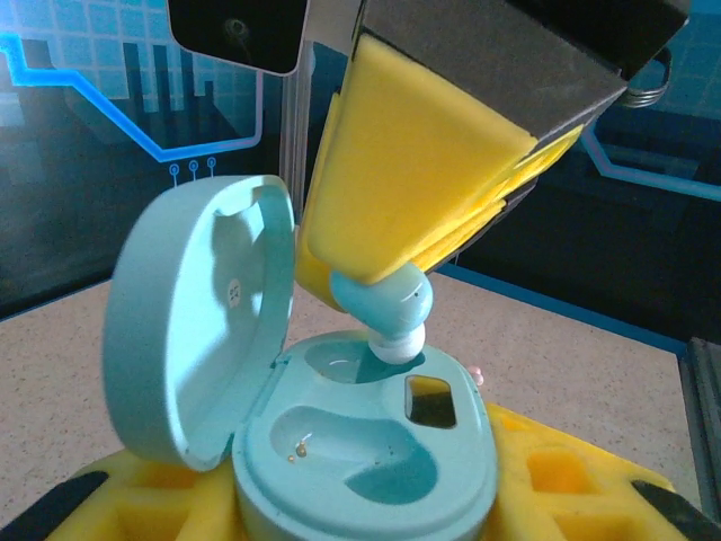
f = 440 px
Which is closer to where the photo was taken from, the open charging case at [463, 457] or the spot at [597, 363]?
The open charging case at [463, 457]
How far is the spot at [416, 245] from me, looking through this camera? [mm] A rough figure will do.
Approx. 76 mm
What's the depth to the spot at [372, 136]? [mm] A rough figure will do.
Approx. 72 mm
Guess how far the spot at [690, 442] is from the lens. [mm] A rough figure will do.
Approx. 446 mm
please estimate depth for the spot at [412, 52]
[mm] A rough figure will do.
Approx. 72 mm
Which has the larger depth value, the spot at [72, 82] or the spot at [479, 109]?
The spot at [72, 82]
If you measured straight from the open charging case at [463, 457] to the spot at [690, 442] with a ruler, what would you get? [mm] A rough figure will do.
Approx. 525 mm
